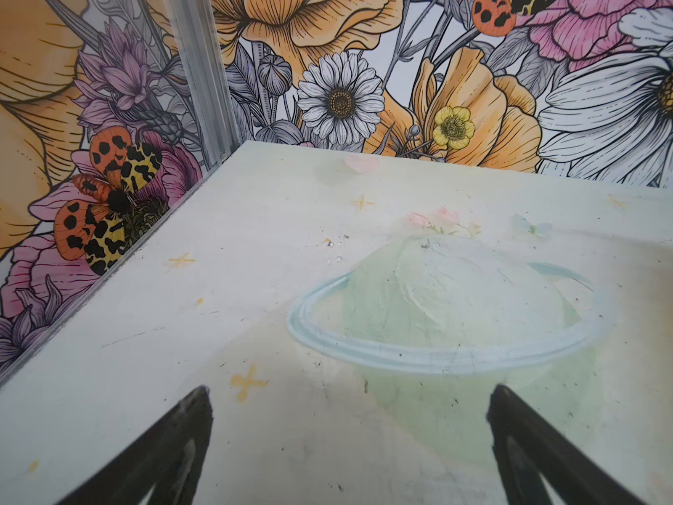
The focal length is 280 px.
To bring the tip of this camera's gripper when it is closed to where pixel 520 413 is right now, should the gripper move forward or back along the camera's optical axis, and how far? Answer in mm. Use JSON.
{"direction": "back", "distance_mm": 17}

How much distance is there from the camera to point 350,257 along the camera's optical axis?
28.1 centimetres

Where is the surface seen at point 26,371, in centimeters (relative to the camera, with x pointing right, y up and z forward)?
(-20.9, -7.5, 20.7)

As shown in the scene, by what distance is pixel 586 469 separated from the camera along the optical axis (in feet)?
0.20

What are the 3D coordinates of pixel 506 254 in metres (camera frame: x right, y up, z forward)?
(0.176, -0.002, 0.282)

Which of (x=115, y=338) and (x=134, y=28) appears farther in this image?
(x=134, y=28)

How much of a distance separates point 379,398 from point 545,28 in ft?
1.35

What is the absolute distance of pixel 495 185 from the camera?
0.37 meters

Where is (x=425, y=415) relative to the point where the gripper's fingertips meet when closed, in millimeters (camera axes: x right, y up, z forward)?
(52, -48, 85)

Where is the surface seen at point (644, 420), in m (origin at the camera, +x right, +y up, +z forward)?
(0.199, -0.101, 0.174)

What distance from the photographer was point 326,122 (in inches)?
17.25

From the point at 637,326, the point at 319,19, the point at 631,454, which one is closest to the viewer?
the point at 631,454

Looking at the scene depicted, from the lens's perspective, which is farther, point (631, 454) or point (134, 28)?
point (134, 28)

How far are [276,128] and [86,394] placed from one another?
391mm

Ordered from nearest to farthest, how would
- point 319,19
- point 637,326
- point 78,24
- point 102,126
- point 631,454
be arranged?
1. point 631,454
2. point 637,326
3. point 78,24
4. point 102,126
5. point 319,19

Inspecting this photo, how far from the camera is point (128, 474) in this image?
0.07m

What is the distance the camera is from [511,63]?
1.091 ft

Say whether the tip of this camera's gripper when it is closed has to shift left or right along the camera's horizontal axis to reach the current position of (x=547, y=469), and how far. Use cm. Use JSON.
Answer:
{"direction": "right", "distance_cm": 4.7}

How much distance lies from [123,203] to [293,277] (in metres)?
0.23

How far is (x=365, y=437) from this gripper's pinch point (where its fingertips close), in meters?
0.10

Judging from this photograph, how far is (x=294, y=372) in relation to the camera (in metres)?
0.20

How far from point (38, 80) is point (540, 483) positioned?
39.0 cm

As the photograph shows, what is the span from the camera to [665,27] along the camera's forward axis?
28.0 cm

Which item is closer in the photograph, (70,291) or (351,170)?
(70,291)

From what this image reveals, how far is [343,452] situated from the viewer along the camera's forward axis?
6.60 inches

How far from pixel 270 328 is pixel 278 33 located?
0.36m

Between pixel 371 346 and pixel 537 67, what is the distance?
1.229ft
